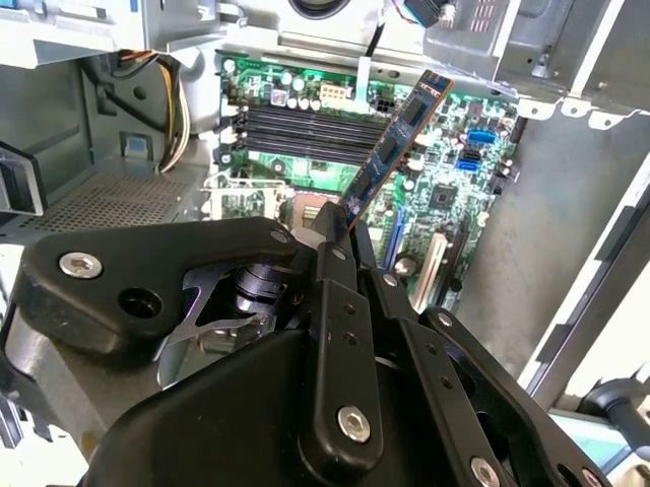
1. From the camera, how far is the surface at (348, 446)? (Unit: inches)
Maybe 2.4in.
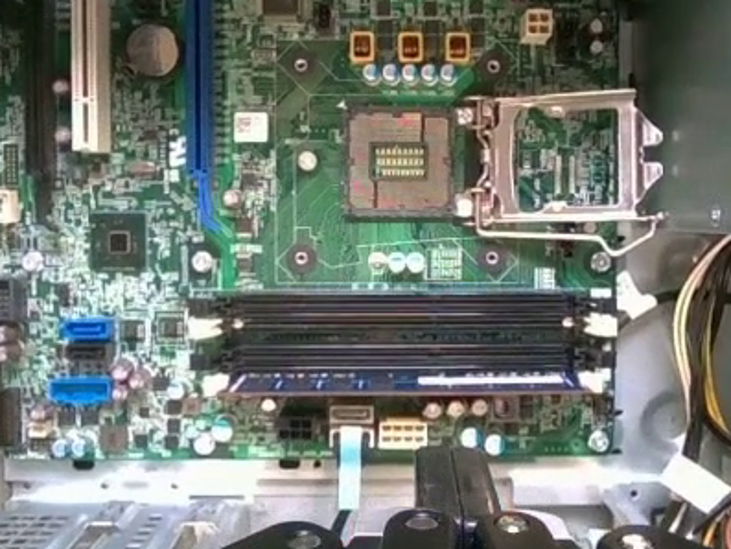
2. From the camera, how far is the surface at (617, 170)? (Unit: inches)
Maybe 10.4in.
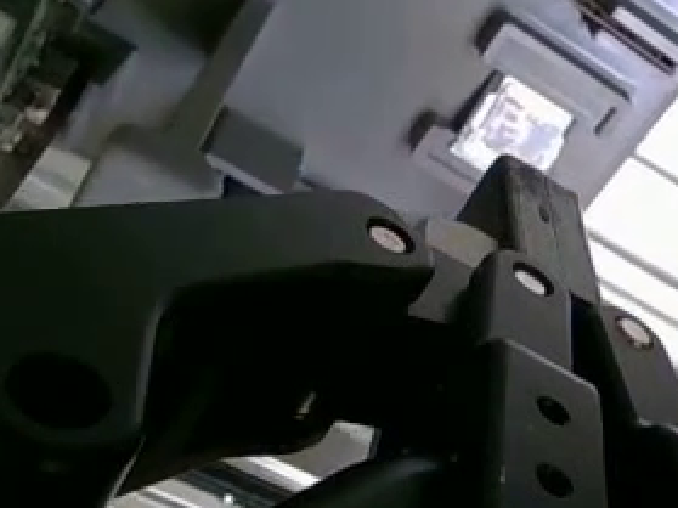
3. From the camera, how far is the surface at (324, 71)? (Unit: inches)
Maybe 14.1in.
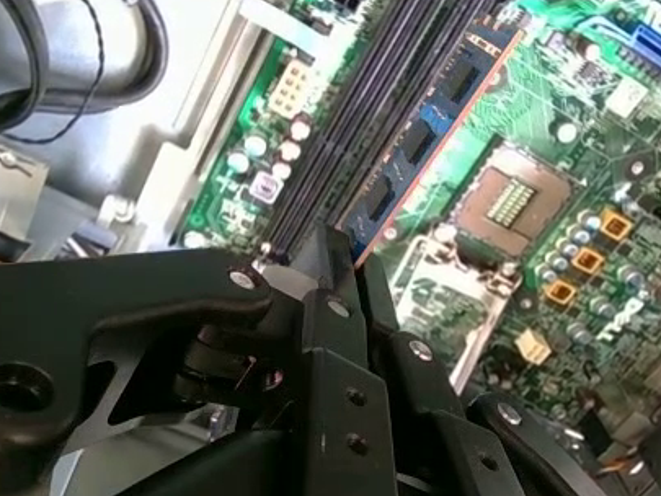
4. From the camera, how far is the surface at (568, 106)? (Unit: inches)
Maybe 10.3in.
